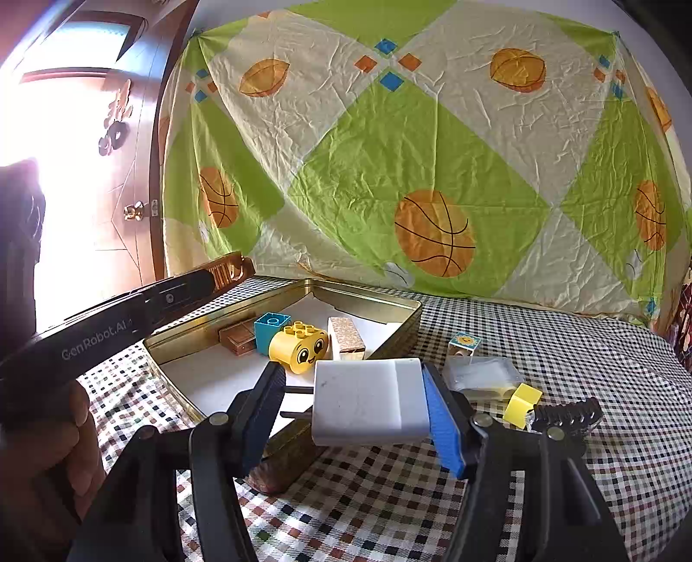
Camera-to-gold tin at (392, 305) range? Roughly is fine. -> 36 cm
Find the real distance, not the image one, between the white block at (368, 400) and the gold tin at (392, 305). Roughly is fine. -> 27 cm
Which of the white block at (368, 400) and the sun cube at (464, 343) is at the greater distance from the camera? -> the sun cube
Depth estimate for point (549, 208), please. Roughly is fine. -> 37 cm
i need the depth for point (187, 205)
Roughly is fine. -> 62 cm
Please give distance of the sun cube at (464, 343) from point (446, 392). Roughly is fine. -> 21 cm
